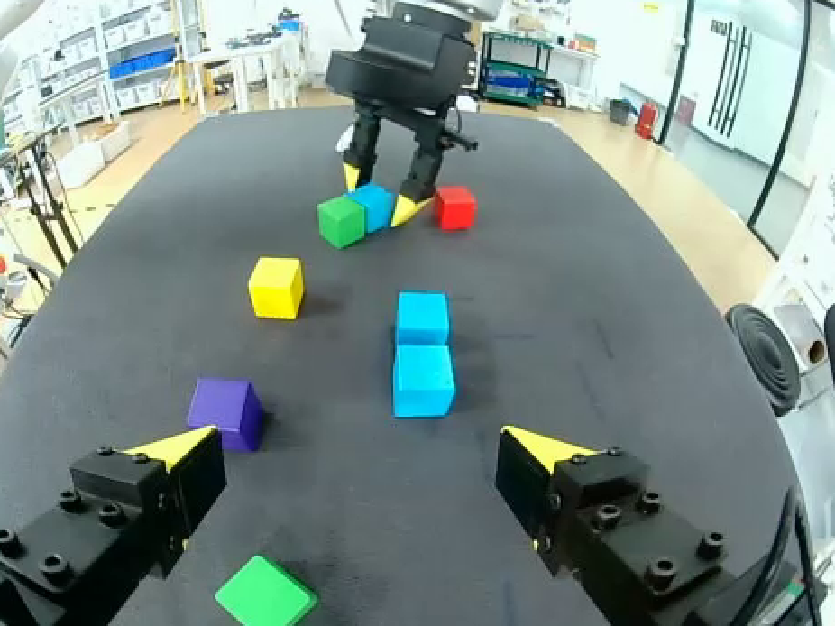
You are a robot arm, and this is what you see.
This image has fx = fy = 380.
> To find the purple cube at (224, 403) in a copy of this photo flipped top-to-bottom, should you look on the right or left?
Left.
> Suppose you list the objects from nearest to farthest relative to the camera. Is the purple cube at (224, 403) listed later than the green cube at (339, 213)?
No.
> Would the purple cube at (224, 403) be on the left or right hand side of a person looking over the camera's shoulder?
Left.
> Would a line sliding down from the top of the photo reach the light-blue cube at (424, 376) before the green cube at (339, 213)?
No.
